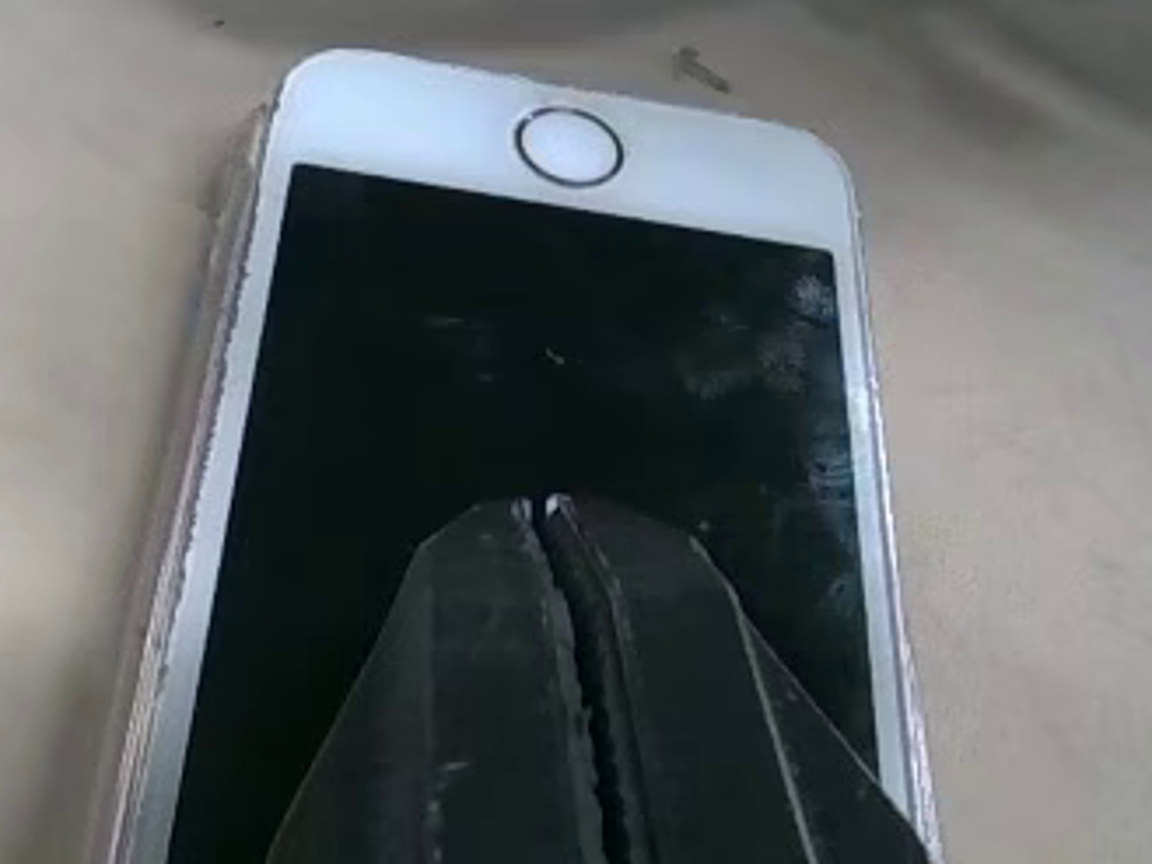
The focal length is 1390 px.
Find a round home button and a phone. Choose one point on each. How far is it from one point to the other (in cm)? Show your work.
Round home button: at (572, 148), depth ≈ 13.5 cm
Phone: at (502, 288), depth ≈ 12.4 cm
Gap in the image plane ≈ 1.7 cm
Depth gap = 13.5 − 12.4 = 1.1 cm
Distance = √(gap in the image plane² + depth gap²) = √(1.7² + 1.1²) = 2.0 cm
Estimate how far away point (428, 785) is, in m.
0.064
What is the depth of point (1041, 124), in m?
0.167
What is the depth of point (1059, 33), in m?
0.177
